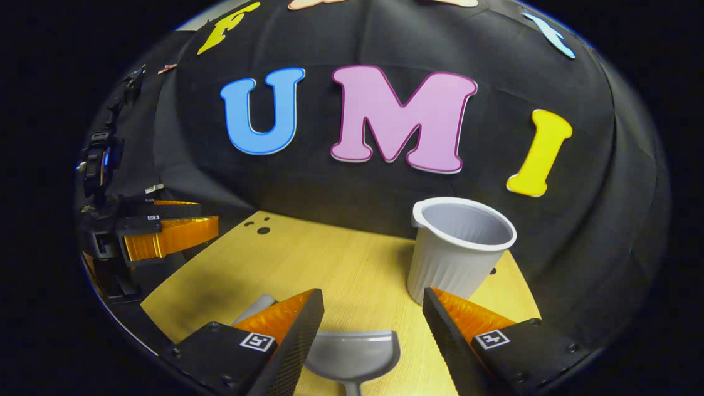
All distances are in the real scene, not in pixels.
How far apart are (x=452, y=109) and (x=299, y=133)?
382mm

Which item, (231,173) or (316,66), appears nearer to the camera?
(316,66)

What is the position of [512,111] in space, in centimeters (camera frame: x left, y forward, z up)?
(-38.0, 32.4, 25.0)

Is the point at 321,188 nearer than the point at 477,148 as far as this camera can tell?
No

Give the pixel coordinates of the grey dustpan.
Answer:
(352,359)

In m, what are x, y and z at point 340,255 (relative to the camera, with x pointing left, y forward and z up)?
(0.035, 0.571, -0.192)

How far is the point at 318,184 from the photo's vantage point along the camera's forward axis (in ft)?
1.937

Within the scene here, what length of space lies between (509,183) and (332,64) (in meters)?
0.585

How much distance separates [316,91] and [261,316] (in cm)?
49.3

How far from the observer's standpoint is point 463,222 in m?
0.471

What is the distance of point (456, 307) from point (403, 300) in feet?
1.255

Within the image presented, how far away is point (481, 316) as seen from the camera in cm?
8.0

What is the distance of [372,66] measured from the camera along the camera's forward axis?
352 mm

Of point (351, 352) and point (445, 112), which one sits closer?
point (351, 352)

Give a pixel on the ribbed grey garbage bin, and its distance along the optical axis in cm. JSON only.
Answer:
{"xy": [458, 249], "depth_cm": 28.4}

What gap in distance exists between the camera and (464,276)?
30.3 centimetres

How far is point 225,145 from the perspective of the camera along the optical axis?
55.6 centimetres

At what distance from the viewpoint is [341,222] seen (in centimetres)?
66.6

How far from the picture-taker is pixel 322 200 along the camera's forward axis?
2.061 ft
